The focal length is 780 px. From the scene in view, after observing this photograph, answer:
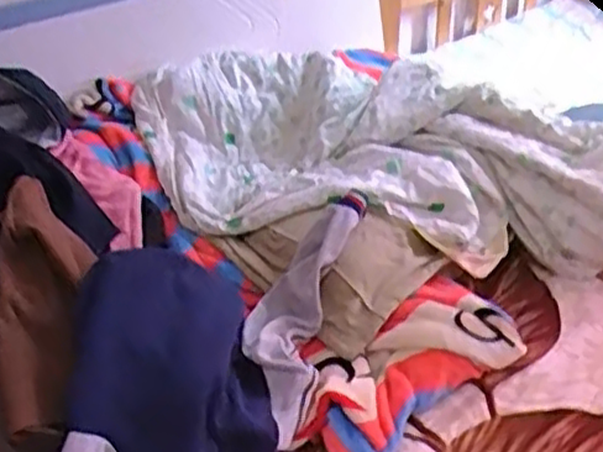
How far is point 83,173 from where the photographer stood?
1.496 metres

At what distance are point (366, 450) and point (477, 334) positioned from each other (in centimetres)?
25.7

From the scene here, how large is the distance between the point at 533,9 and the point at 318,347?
1.768 m

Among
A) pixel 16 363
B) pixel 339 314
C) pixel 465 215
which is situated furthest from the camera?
pixel 465 215

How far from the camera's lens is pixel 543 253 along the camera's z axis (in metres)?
1.375

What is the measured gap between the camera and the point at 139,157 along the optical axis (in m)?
1.547

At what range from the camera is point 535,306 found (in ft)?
4.347

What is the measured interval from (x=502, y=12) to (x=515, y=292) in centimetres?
140.3

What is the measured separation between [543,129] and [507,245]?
0.268 meters

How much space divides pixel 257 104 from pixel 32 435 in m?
0.905

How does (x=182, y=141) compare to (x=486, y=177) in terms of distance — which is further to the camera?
(x=182, y=141)

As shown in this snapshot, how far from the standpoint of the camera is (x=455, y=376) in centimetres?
118.1

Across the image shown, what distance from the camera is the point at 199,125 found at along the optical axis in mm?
1642

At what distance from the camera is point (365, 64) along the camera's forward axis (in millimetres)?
1871

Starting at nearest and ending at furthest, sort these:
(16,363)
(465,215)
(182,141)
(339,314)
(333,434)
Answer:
1. (16,363)
2. (333,434)
3. (339,314)
4. (465,215)
5. (182,141)

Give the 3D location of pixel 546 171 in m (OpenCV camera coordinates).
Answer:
(0.435, -0.098, 1.362)

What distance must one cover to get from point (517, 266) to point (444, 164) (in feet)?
0.762

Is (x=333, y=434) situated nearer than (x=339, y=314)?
Yes

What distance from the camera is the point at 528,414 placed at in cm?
115.5

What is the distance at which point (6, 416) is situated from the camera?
102.6 centimetres

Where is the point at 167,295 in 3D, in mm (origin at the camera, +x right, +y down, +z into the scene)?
(-194, 101, 1133)

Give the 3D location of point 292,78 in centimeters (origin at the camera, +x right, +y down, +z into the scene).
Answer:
(-2.1, -33.7, 177.0)
